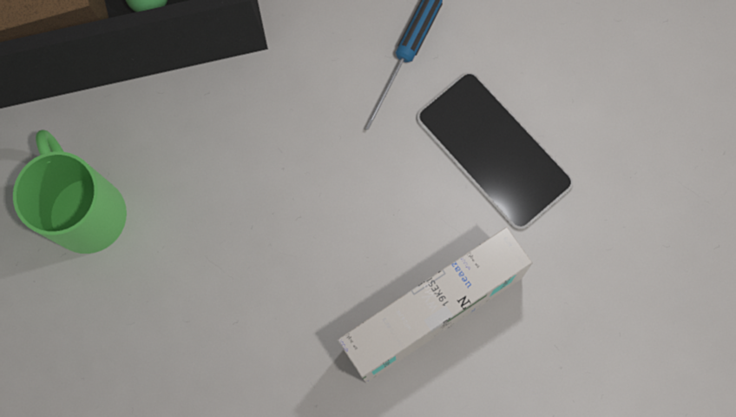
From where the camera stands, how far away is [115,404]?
989mm

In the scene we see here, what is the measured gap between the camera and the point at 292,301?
1002mm

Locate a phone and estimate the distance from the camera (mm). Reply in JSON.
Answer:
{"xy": [495, 150], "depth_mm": 1017}

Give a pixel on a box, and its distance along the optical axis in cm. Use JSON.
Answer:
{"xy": [436, 305], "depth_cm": 90.3}

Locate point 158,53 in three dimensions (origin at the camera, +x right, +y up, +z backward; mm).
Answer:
(-199, 147, -1007)

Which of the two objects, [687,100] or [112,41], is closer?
[112,41]

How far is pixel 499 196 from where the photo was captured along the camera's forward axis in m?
1.01

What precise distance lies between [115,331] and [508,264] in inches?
14.81

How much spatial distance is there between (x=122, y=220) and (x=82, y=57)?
0.16 meters

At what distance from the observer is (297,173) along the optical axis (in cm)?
102.8

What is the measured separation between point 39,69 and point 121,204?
0.14 metres

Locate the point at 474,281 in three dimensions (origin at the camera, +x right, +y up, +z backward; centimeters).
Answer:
(9.1, -6.2, -90.6)

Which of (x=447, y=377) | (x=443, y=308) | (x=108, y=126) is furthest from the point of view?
(x=108, y=126)

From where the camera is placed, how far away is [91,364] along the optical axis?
1.00 m

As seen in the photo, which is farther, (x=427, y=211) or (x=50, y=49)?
(x=427, y=211)

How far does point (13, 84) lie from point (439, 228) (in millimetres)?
425

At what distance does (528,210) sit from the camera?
1003mm

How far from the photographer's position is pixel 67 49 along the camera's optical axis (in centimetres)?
95.4

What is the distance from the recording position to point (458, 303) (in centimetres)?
90.2
